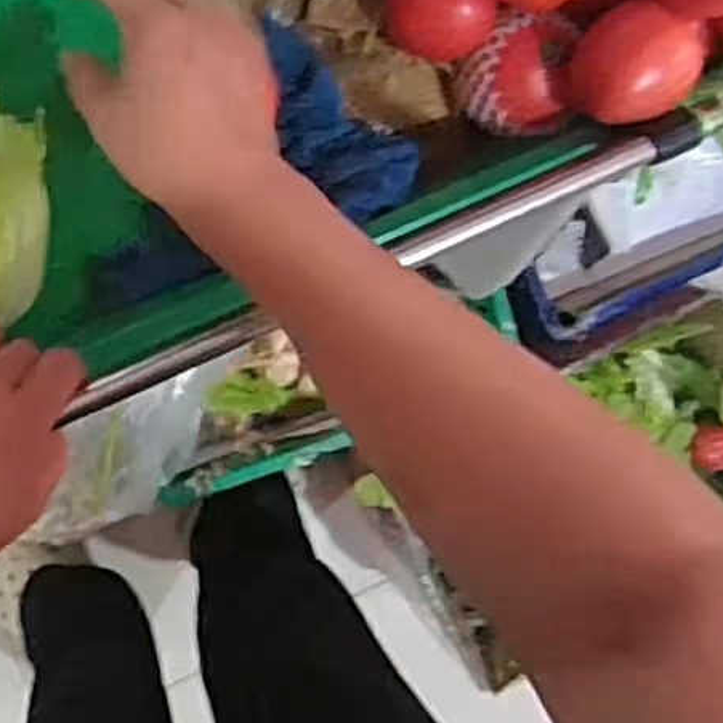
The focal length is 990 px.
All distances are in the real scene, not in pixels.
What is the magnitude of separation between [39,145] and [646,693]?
0.375 metres

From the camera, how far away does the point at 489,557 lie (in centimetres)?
39.0

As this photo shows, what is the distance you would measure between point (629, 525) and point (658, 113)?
284mm

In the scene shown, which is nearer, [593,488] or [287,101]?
[593,488]

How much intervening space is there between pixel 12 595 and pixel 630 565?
3.545 feet

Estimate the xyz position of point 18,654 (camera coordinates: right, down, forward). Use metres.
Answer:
(-0.442, 0.373, 1.288)

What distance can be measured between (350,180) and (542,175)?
0.365ft

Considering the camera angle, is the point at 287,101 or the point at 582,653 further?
the point at 287,101

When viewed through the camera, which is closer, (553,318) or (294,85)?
(294,85)

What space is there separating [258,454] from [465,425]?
0.689 metres

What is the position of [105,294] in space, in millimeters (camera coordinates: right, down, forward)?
(-158, -41, 594)

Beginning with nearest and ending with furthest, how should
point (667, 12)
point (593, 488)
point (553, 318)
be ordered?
point (593, 488) → point (667, 12) → point (553, 318)

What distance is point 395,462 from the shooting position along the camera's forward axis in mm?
408

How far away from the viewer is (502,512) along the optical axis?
1.261 ft

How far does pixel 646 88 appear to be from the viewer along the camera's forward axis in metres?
0.555

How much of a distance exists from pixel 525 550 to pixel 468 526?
0.075 feet

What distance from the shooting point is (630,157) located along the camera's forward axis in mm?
561

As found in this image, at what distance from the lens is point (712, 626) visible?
35.1 cm

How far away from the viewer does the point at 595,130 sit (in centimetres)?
57.7

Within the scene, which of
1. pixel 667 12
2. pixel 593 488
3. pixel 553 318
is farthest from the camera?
pixel 553 318

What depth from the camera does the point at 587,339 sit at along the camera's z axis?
117.6cm

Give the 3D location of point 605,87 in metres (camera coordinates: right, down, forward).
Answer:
(0.135, -0.154, 0.562)

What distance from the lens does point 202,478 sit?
41.01 inches
